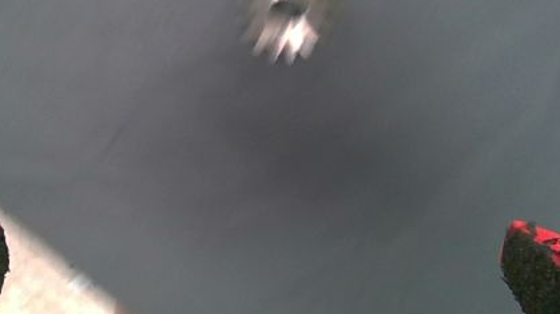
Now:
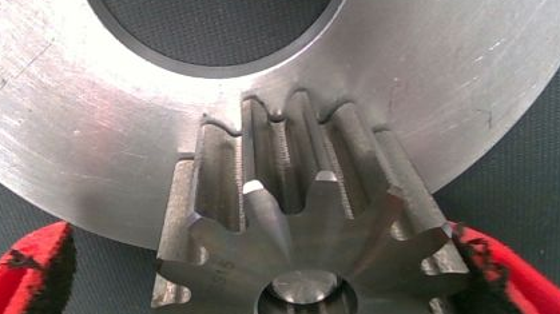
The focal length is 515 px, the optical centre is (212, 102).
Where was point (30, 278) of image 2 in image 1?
on the gripper
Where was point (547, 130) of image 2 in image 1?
out of view
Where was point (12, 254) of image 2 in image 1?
on the gripper
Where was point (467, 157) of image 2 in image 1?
out of view
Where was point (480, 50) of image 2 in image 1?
out of view
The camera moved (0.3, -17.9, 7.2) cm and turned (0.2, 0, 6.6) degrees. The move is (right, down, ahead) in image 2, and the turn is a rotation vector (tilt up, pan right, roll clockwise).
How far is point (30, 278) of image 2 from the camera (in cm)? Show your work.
Match in image 1: it moves with the camera, so can't triangulate
Estimated depth ≈ 7.6 cm
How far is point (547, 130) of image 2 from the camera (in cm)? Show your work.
Match in image 1: out of view, so can't triangulate
Estimated depth ≈ 11.1 cm
